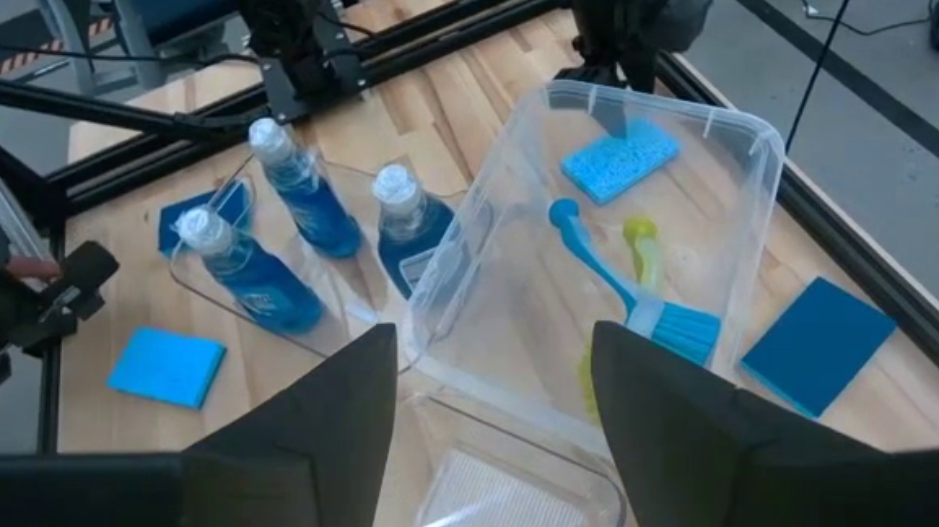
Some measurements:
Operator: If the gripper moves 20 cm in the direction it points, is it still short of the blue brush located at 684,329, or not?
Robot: nope
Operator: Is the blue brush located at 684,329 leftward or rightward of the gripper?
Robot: right
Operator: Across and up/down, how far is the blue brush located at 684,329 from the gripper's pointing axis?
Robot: right 11.7 cm, down 8.3 cm
